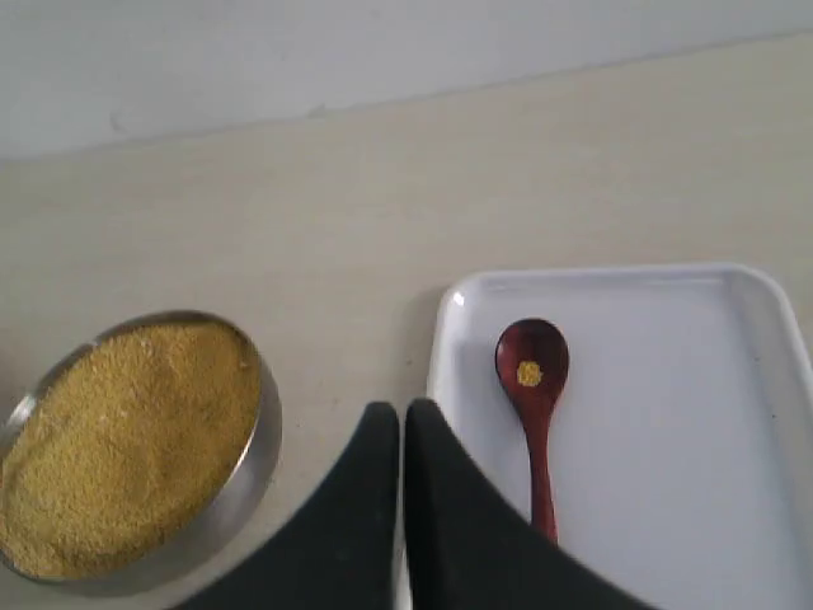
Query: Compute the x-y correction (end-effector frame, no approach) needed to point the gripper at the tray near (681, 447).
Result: right 14.2 cm; down 11.9 cm
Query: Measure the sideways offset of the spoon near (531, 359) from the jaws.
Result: right 7.7 cm
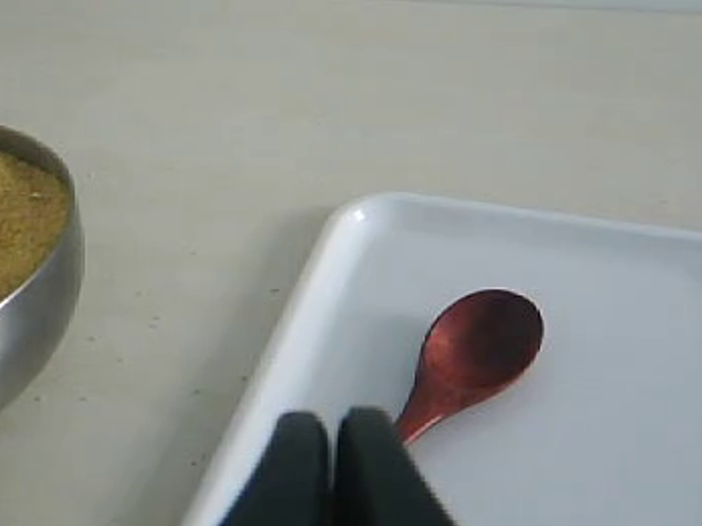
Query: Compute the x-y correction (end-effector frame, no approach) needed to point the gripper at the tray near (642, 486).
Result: right 10.3 cm; down 13.1 cm
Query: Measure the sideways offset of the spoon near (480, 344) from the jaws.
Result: right 5.6 cm
